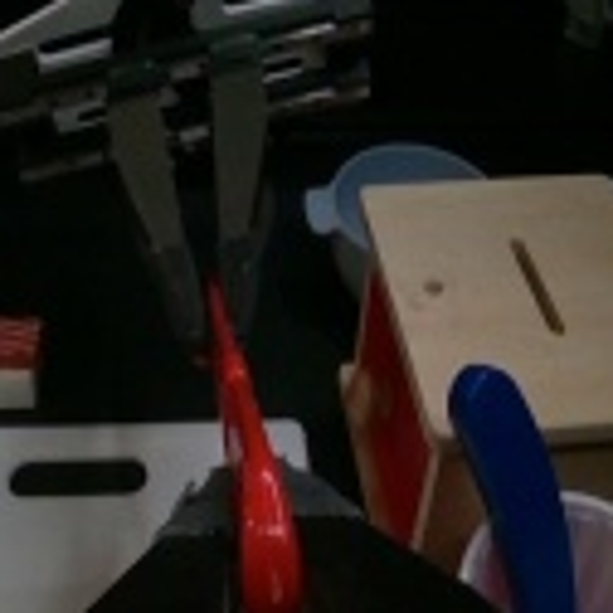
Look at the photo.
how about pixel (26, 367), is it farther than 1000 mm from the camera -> Nope.
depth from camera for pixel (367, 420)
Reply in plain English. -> The camera sees pixel (367, 420) at a depth of 436 mm.
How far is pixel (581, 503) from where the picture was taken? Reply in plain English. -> From the lens, pixel (581, 503) is about 307 mm away.
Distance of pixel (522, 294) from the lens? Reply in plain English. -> Measured from the camera, pixel (522, 294) is 388 mm away.
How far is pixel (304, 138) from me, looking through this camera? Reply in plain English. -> In camera coordinates, pixel (304, 138) has a depth of 677 mm.
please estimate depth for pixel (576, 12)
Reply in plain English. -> The depth of pixel (576, 12) is 790 mm.
